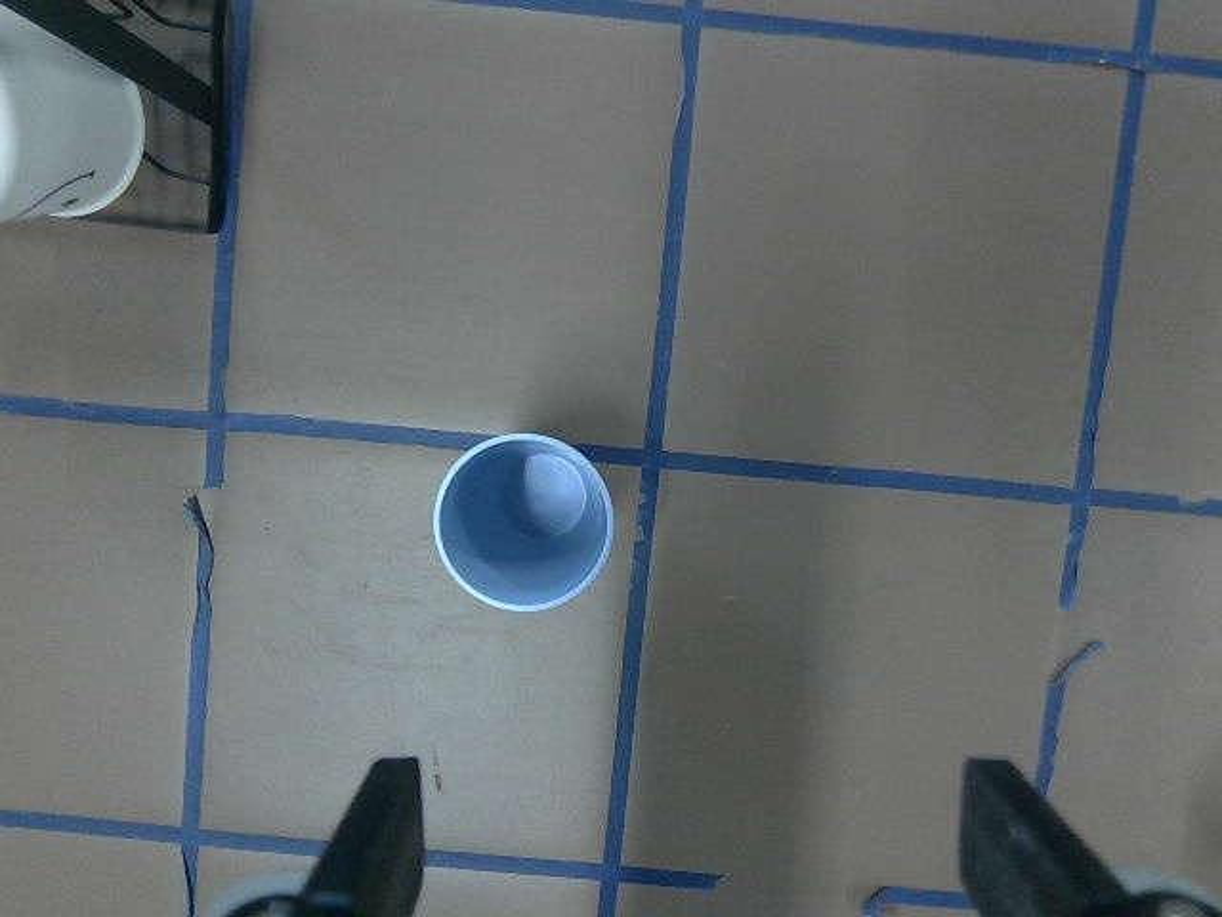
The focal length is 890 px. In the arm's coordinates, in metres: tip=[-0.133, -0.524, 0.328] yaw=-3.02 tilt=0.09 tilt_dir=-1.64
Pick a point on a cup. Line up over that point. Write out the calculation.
Cup: at (524, 524)
Going straight down, the gripper lands at: (633, 552)
Offset right in the image ≈ -0.061 m
Offset up in the image ≈ 0.018 m
Image right, in the arm's axes = (cos(yaw), sin(yaw)) = (cos(-3.02), sin(-3.02)) = (-0.993, -0.121)
Image up, in the arm's axes = (-sin(yaw), cos(yaw)) = (0.121, -0.993)
Move = offset right × image right + offset up × image up = -0.061 × (-0.993, -0.121) + 0.018 × (0.121, -0.993) = (0.063, -0.010) m
Goal = tip + move = (-0.133, -0.524) + (0.063, -0.010) = (-0.070, -0.534) m
Distance to move = √(0.063² + (-0.010)²) = 0.064 m
Lined up before moving (within 0.02 m)? 0.064 ≥ 0.02, so no
